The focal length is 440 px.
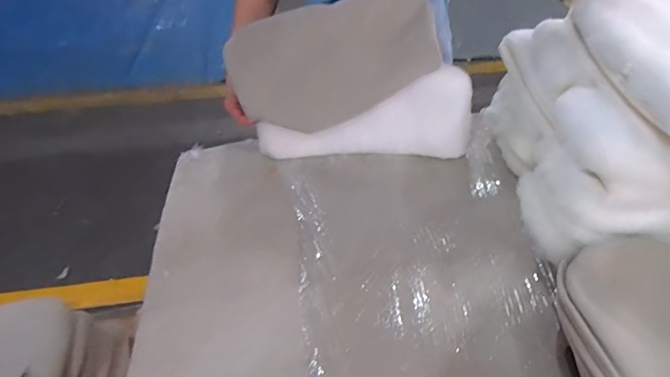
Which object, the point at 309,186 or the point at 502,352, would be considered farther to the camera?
the point at 309,186

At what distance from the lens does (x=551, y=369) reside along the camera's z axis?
65.3 centimetres

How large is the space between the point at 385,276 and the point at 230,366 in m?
0.296

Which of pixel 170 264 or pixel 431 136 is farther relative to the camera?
pixel 431 136

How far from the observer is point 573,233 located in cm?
67.6

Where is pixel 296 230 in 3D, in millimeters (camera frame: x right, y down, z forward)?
(-73, 86, 905)

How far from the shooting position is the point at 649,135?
23.26 inches

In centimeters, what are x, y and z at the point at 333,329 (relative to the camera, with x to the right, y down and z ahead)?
(-0.1, 24.1, 74.6)

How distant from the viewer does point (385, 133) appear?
977mm

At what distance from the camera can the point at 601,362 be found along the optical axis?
0.556 meters

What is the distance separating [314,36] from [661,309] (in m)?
0.754

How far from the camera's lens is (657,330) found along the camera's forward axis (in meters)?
0.584

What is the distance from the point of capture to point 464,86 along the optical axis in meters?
0.898

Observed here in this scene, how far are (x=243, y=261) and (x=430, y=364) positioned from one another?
398mm

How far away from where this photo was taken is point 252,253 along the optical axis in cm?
87.2

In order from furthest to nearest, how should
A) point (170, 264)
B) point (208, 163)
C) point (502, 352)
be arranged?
point (208, 163), point (170, 264), point (502, 352)

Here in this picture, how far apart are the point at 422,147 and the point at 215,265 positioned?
1.635 ft

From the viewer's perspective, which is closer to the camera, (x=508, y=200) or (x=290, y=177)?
(x=508, y=200)

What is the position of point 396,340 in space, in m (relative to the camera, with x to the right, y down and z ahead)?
(0.103, 0.252, 0.711)

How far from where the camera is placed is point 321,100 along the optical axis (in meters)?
0.925

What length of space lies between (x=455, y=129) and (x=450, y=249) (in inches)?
11.01

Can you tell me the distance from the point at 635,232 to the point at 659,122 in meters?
0.211

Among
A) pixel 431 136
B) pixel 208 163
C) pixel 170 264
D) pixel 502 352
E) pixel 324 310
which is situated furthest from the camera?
pixel 208 163
